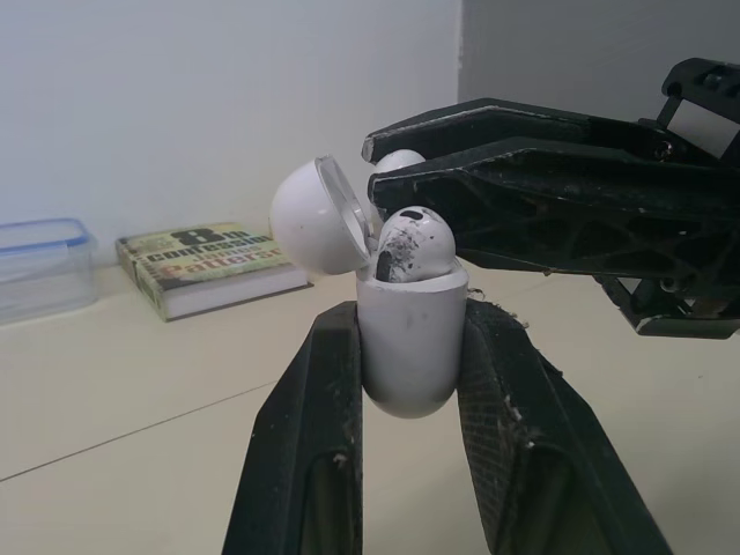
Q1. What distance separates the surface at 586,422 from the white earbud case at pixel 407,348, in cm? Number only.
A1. 2.9

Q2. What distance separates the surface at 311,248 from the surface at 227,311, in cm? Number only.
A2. 40.0

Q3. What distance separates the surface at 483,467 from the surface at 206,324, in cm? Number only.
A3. 39.3

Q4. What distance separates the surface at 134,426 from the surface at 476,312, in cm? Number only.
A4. 27.3

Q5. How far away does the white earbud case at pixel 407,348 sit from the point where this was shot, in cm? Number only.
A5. 7.7

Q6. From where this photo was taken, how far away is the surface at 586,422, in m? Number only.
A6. 0.063

